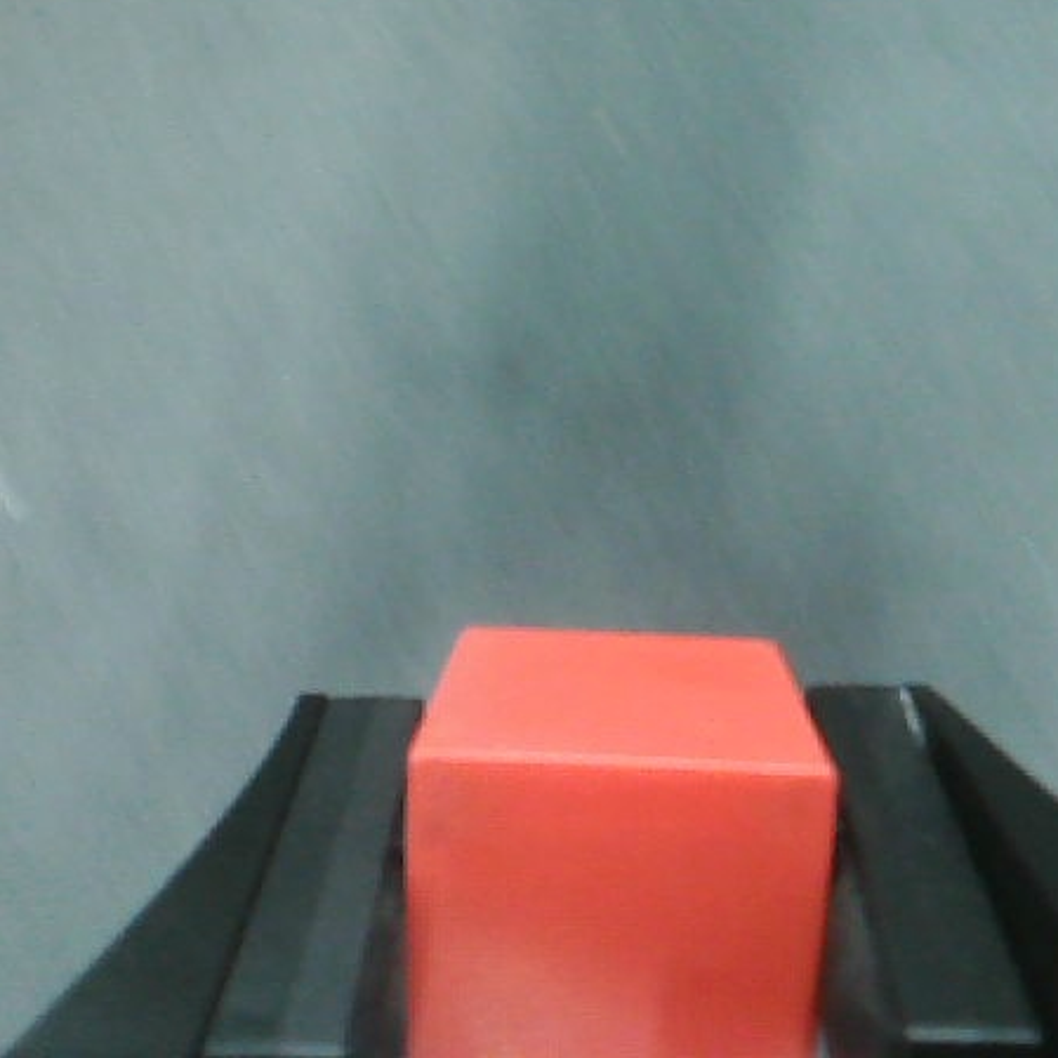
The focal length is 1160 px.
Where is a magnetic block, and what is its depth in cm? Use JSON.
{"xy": [625, 792], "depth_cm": 9.2}
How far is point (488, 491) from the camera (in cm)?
23.9
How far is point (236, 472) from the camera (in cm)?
23.6
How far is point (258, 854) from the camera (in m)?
0.089
